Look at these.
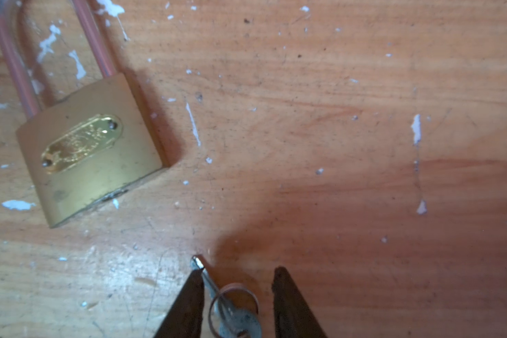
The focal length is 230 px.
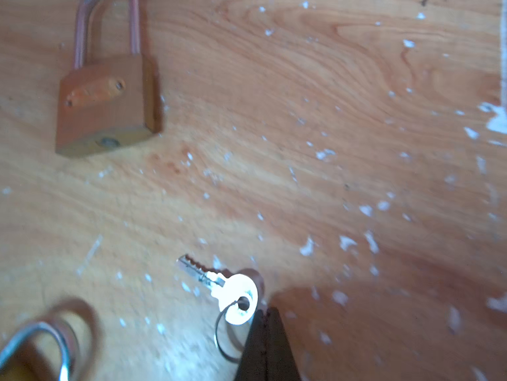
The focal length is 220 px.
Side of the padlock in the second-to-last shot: left.
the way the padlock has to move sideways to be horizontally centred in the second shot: right.
